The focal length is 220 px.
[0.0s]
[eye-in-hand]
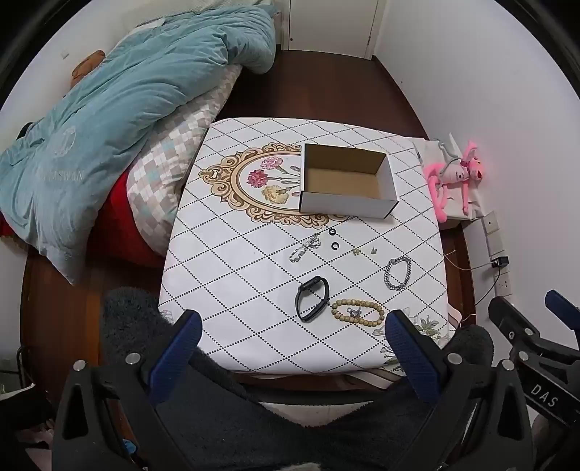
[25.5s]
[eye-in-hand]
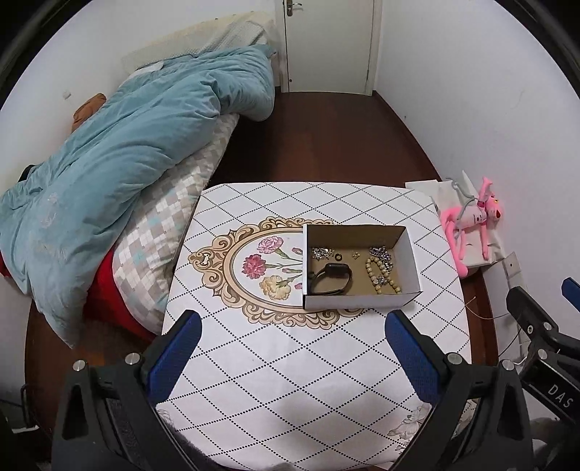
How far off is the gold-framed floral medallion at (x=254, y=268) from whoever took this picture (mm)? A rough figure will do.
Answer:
393
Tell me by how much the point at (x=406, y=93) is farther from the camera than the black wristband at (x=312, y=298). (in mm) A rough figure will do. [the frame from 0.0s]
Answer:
830
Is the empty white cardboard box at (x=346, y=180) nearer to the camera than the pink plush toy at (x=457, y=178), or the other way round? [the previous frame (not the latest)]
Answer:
empty white cardboard box
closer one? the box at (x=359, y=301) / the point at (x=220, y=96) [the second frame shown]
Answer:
box at (x=359, y=301)
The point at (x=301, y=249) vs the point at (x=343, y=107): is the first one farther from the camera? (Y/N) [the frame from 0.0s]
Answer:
N
